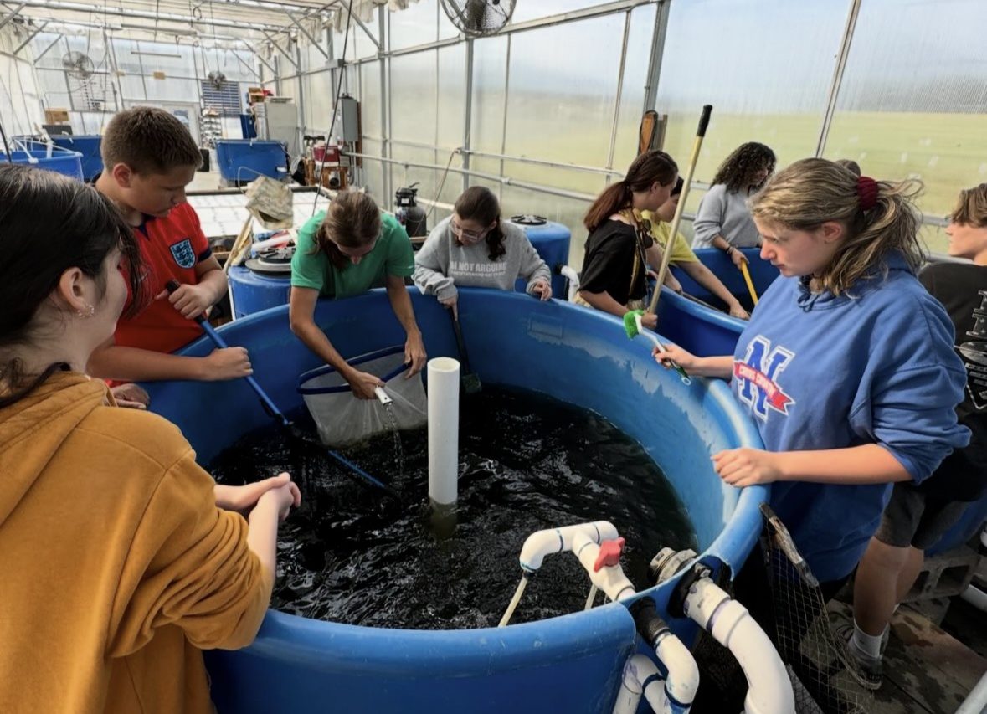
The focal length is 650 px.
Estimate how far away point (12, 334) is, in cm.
88.1
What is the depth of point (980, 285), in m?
1.622
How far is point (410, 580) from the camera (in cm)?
170.7
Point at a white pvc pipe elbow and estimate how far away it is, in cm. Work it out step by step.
Location: (561, 541)
Opposite edges: (520, 555), (613, 525)
Size in the image = sqrt((613 - 520)**2 + (555 - 525)**2) = 98 px
Physical size ~ 18.1 cm
Distance = focal length * physical size / size in the image = 650 * 18.1 / 98 = 120.1 cm
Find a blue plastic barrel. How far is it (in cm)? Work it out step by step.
Location: (547, 248)
Opposite edges: (536, 215), (563, 300)
Size in the image = sqrt((563 - 536)**2 + (300 - 215)**2) = 89 px
Physical size ~ 47.0 cm
Distance = focal length * physical size / size in the image = 650 * 47.0 / 89 = 343.3 cm
